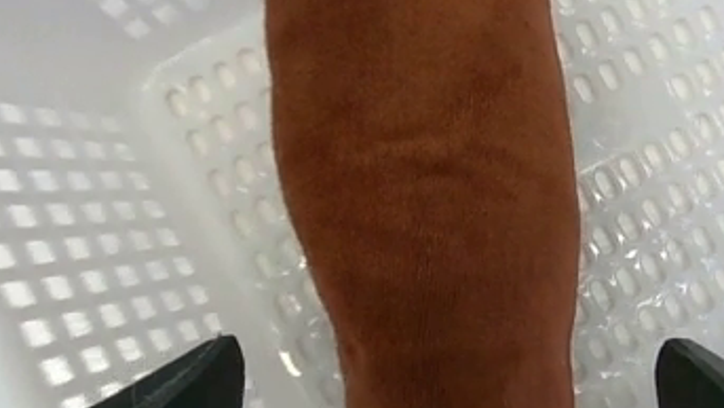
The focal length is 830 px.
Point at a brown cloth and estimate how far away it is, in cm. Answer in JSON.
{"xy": [418, 91], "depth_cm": 20.5}
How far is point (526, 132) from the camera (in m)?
0.212
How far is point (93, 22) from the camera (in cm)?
24.4
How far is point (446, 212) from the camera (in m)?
0.203
